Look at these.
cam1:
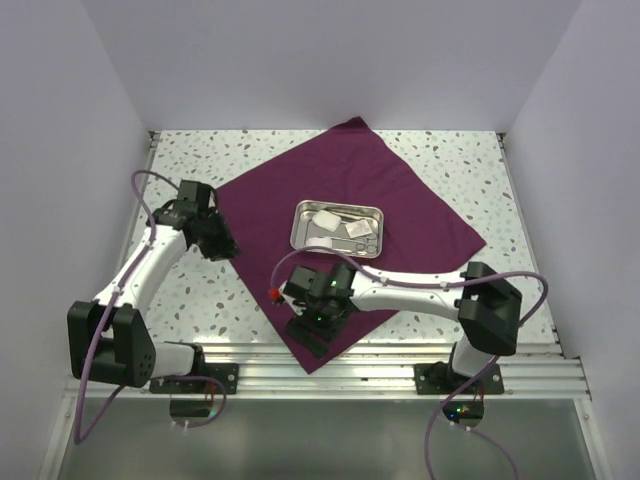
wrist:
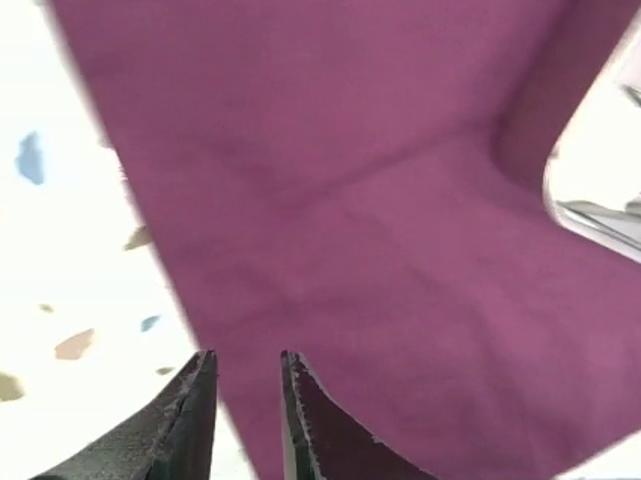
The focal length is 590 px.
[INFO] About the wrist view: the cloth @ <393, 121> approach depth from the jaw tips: 13 cm
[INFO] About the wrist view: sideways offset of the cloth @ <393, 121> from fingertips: 6 cm right
